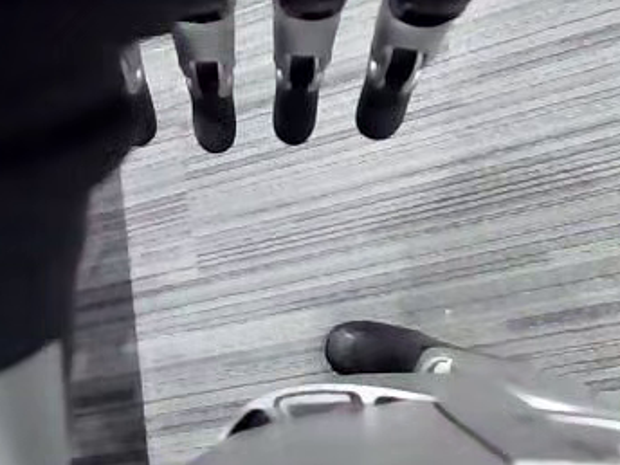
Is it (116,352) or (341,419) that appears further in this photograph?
(116,352)

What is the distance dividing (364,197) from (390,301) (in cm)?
11.8

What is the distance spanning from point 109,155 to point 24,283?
1.7 cm

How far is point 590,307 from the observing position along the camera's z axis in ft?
1.796

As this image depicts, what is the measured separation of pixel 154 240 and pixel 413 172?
318mm

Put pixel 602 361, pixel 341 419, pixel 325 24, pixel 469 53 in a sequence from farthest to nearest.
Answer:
pixel 469 53 → pixel 602 361 → pixel 341 419 → pixel 325 24

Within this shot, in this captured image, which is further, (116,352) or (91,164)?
(116,352)

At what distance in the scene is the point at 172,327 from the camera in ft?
2.054

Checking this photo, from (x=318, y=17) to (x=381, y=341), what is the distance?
46.3 cm

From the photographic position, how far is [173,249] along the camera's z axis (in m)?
0.644

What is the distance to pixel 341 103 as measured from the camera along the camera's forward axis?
63.0 centimetres

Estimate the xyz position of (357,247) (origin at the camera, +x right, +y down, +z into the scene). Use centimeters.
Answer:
(5.3, 1.7, 59.9)

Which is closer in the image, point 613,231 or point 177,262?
point 613,231

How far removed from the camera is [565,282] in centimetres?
55.5

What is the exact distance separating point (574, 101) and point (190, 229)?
17.30 inches

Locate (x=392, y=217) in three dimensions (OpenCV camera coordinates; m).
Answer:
(0.089, -0.017, 0.597)

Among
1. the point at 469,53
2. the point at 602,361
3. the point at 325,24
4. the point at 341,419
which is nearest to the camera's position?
the point at 325,24

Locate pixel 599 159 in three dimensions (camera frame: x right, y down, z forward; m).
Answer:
(0.287, -0.073, 0.562)

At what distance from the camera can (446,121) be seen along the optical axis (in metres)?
0.600

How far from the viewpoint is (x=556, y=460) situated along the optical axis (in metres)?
0.129

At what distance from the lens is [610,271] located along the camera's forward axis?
54.8 cm

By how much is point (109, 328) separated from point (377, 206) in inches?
13.86

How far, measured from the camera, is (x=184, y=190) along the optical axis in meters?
0.655
